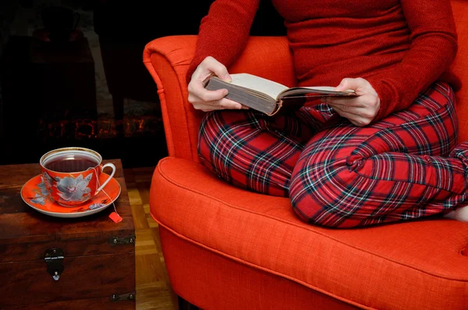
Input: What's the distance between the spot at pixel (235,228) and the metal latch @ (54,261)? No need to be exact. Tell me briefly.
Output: About 0.3 m.
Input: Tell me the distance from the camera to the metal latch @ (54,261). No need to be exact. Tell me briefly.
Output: I'd estimate 1.3 m.
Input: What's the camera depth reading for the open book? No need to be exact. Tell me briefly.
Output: I'd estimate 1.3 m.
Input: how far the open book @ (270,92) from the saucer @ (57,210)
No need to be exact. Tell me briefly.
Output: Looks like 0.4 m.
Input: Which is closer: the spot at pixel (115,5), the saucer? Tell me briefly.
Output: Should be the saucer.
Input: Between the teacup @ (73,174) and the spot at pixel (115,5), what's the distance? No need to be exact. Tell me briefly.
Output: It comes to 0.8 m.
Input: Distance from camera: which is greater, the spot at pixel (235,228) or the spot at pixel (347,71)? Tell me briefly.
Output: The spot at pixel (347,71) lies farther out.
